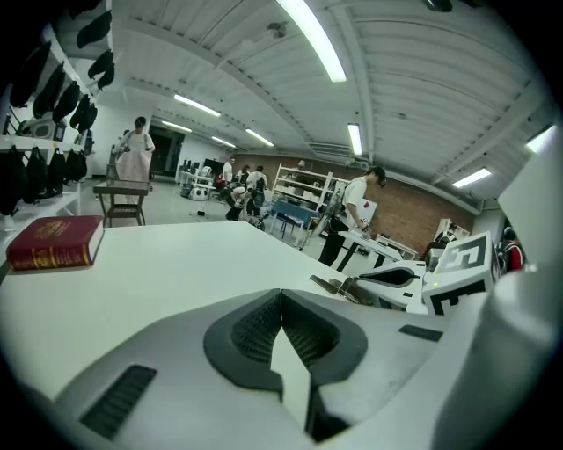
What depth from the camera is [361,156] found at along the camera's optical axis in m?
3.307

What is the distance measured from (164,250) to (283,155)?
5514 millimetres

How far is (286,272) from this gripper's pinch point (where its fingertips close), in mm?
265

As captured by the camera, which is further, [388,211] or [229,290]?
[388,211]

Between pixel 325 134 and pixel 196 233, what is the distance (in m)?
4.168

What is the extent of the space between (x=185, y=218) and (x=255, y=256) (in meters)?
2.663

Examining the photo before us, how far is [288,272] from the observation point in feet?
1.184

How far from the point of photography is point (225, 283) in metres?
0.248

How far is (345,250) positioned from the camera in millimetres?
3580

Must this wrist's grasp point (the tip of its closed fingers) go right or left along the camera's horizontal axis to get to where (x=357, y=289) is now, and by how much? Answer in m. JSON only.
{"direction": "right", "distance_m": 0.114}

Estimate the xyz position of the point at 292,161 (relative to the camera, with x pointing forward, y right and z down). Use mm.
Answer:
(4820, 458, -2447)

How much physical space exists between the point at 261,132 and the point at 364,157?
3548 mm

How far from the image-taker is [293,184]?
4756mm

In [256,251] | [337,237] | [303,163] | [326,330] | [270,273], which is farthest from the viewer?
[303,163]

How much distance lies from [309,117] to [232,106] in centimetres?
208.4

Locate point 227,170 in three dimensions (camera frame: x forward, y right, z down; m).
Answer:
(4.054, -1.764, -1.782)

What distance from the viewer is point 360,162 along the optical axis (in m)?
3.436

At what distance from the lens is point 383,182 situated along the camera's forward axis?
1.364 metres

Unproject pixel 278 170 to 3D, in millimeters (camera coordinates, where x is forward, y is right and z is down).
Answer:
(5062, -88, -2177)

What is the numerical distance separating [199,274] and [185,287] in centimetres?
4.7

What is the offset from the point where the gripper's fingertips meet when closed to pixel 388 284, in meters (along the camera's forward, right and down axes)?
(0.036, 0.142, 0.030)

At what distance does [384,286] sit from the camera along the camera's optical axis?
0.143m

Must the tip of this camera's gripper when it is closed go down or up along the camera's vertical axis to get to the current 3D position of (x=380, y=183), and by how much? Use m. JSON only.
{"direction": "up", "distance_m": 0.565}

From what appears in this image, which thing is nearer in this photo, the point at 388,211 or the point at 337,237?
the point at 337,237

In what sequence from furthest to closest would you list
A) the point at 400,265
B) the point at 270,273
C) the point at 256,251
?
the point at 256,251
the point at 270,273
the point at 400,265

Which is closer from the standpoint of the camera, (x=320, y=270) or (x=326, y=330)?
(x=326, y=330)

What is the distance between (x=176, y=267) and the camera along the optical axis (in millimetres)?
230
